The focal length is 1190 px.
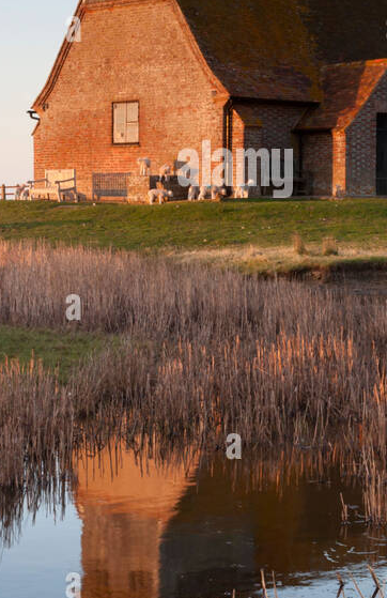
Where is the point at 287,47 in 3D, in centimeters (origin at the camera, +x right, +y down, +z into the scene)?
(313, -842, 3935)

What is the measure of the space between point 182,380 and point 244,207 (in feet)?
69.8

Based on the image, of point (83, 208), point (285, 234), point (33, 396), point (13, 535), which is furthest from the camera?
point (83, 208)

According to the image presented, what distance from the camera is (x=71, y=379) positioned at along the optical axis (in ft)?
46.4

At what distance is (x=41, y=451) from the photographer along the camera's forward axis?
11.9 m

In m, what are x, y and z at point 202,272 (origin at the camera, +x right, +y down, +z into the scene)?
(0.17, -0.51, 22.40)

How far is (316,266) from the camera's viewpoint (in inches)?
996

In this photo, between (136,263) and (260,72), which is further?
(260,72)

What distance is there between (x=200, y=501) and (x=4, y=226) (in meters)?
25.1

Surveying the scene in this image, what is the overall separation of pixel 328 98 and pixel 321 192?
305 cm

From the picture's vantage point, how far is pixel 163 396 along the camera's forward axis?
44.6 ft

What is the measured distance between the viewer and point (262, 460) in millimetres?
11851

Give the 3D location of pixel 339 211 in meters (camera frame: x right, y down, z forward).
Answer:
(4.26, -2.57, 34.56)

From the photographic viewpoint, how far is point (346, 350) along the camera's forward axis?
15.2 meters

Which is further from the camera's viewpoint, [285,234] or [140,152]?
[140,152]

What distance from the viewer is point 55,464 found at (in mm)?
11615

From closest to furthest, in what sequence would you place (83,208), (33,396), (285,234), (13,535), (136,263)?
(13,535)
(33,396)
(136,263)
(285,234)
(83,208)

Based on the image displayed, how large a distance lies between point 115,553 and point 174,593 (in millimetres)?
1056

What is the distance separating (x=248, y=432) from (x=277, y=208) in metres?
22.2

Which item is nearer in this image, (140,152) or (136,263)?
(136,263)

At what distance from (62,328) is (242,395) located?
17.3 ft

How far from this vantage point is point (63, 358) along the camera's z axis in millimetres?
15907

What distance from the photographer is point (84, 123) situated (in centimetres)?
4227
